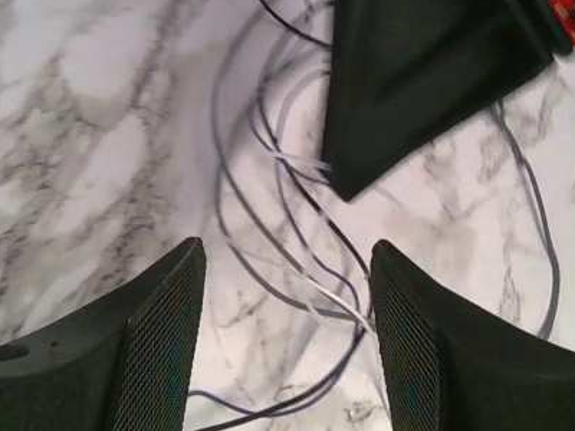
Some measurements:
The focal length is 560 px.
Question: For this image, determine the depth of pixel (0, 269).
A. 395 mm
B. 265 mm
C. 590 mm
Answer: B. 265 mm

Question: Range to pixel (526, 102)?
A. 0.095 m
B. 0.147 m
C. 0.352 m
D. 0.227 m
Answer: C. 0.352 m

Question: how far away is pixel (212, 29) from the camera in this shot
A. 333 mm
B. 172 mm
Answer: A. 333 mm

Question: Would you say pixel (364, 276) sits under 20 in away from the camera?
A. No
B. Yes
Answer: B. Yes

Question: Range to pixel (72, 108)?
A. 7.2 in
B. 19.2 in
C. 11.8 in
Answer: C. 11.8 in

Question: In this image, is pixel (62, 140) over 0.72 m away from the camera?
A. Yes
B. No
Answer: B. No

